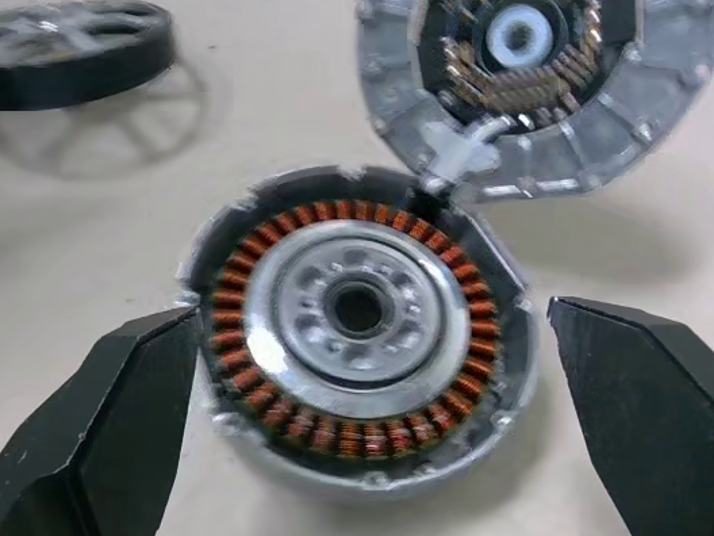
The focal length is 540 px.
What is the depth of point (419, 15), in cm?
15.2
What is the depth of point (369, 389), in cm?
12.7
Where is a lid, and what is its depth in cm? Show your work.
Location: (526, 72)
Edges: (360, 69), (713, 69)
Span in pixels = 713 - 360 = 353 px
Real span ≈ 8.8 cm
Depth = focal length × real span / span in pixels = 540 × 8.8 / 353 = 13.5 cm
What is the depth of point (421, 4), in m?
0.15
